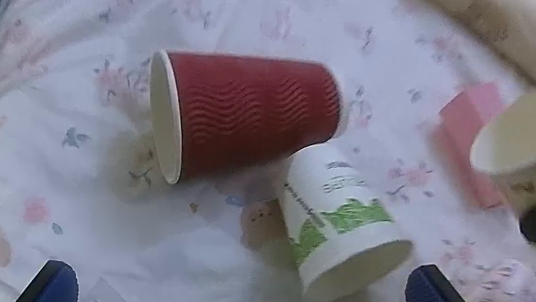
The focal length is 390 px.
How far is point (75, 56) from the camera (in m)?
0.298
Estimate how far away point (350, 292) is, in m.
0.234
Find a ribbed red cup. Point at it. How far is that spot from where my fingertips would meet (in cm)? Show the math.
Where the fingertips would meet: at (239, 256), depth ≈ 13.1 cm
Ribbed red cup: at (225, 113), depth ≈ 22.1 cm
Forward = object depth − fingertip depth = 22.1 − 13.1 = 9.0 cm
Right of the fingertips ≈ -0.8 cm
Down from the fingertips ≈ -5.9 cm
Straight-line distance = √(forward² + right² + down²) = √(9.0² + (-0.8)² + (-5.9)²) = 10.8 cm
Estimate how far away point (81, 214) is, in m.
0.239
